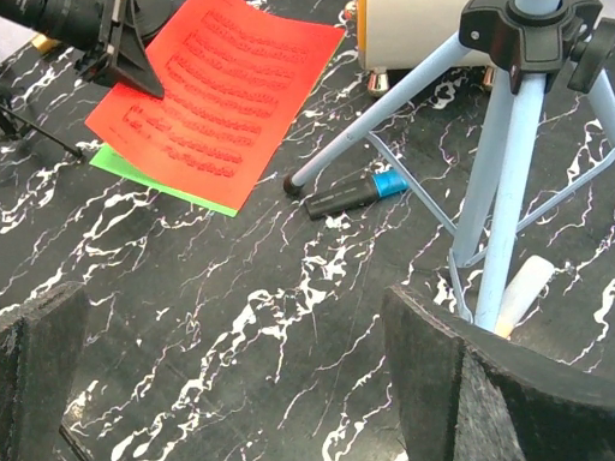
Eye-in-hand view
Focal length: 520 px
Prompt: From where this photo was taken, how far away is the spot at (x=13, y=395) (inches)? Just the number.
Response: 3.9

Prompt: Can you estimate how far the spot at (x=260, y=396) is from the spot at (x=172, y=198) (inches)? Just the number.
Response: 9.6

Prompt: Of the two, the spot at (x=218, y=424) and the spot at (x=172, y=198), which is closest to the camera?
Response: spot at (x=218, y=424)

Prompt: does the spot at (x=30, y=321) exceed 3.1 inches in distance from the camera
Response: yes

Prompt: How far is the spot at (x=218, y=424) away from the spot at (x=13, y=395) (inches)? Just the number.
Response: 14.6

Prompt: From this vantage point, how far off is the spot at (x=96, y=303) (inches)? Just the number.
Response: 20.3

